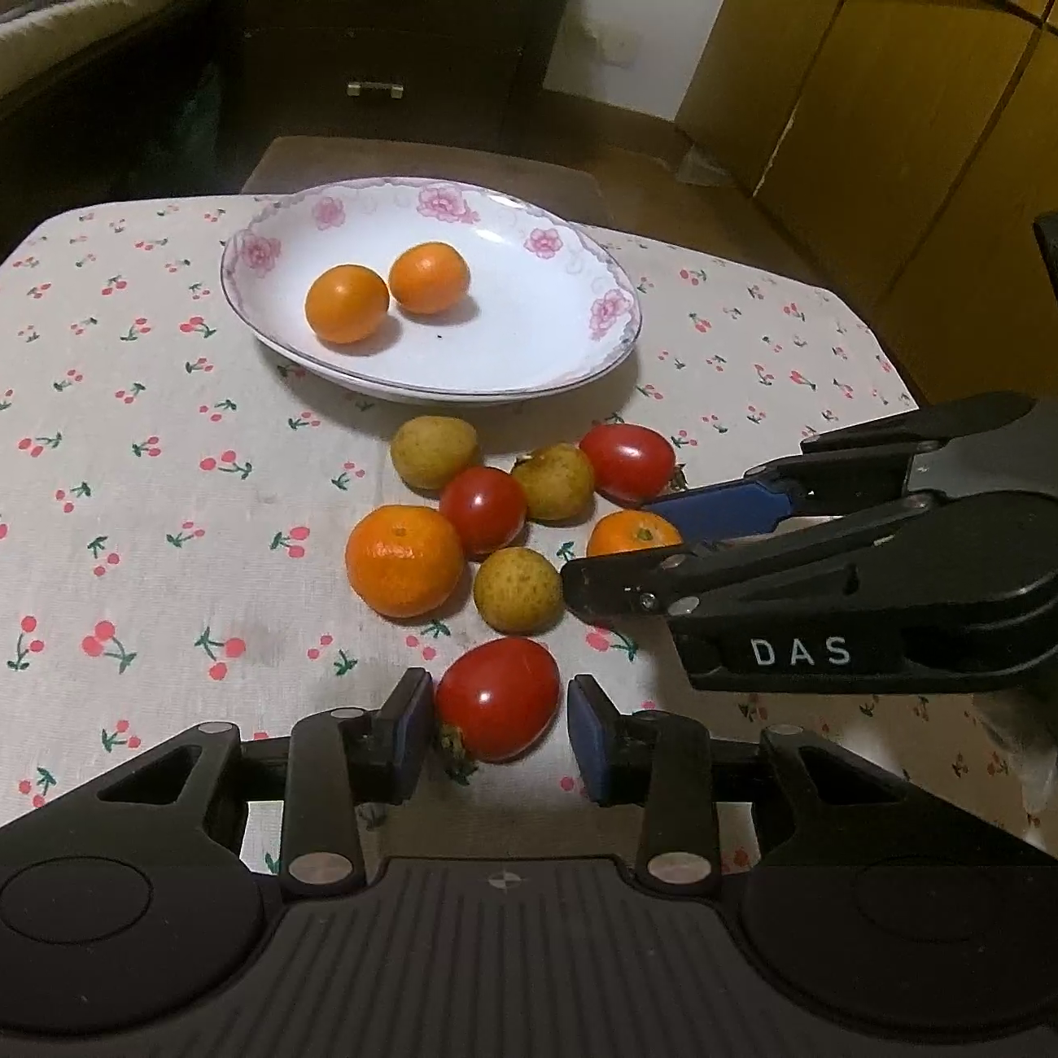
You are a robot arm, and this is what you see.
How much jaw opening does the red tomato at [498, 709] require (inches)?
1.3 inches.
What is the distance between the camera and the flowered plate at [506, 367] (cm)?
25.1 centimeters.
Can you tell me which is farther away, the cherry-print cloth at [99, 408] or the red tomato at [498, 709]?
The cherry-print cloth.
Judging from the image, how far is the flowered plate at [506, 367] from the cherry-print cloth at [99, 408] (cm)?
17.1 centimeters.
